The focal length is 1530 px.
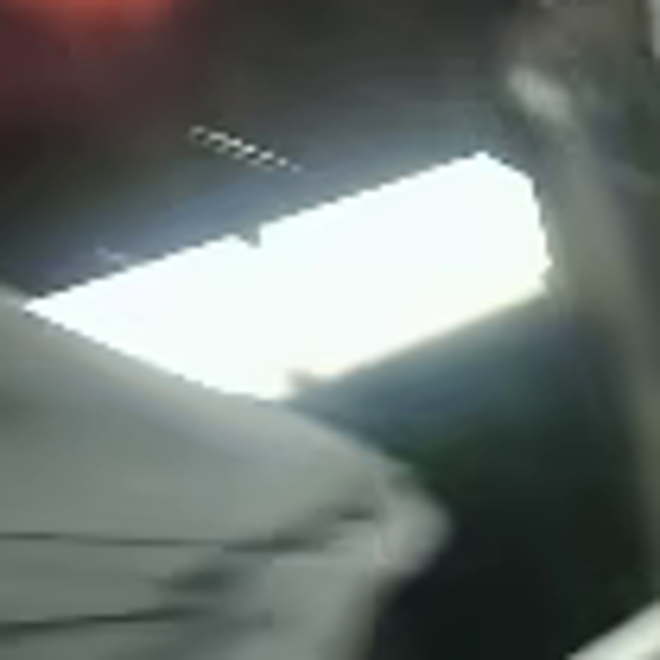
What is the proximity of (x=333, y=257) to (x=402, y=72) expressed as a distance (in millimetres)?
64

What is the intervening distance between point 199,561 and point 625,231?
0.692 feet

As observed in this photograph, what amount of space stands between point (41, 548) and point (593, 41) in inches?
10.71

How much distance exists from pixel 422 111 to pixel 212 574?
0.551ft

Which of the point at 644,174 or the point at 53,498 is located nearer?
the point at 53,498

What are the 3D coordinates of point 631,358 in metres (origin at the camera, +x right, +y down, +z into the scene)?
(0.108, 0.011, 0.557)

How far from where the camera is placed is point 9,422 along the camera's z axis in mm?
395

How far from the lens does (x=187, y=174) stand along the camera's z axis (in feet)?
1.50

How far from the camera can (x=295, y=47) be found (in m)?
0.47

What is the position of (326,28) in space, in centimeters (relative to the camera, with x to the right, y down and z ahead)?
(-0.1, -9.2, 48.1)

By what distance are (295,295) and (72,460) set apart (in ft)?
0.34

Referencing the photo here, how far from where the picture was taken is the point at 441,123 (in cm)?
51.0

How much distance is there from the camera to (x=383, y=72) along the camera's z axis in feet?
1.62

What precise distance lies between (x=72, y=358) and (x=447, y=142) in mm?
166

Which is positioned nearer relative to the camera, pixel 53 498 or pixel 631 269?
pixel 53 498

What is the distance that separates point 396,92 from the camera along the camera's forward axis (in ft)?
1.63

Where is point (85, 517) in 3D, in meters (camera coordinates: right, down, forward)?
(-0.066, 0.051, 0.410)

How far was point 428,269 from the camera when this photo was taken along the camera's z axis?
513 mm

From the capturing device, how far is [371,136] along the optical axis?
1.617 ft

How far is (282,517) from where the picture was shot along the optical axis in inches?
17.93
